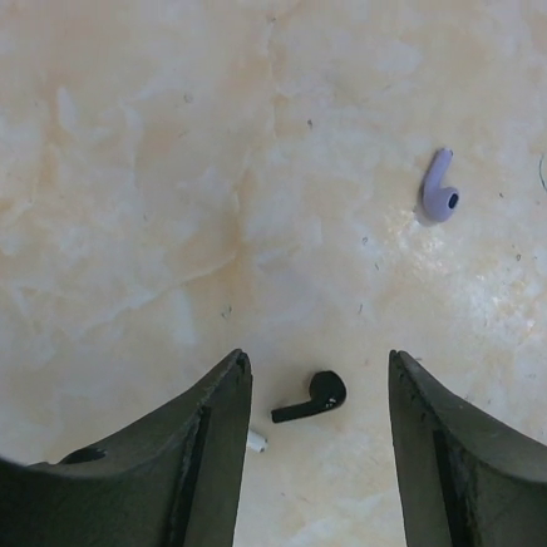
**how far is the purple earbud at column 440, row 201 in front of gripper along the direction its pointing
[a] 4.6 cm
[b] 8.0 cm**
[b] 8.0 cm

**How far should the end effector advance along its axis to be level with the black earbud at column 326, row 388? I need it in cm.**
2.2 cm.

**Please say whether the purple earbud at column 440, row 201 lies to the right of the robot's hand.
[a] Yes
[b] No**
[a] Yes

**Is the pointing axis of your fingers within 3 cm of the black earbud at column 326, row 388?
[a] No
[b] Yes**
[a] No

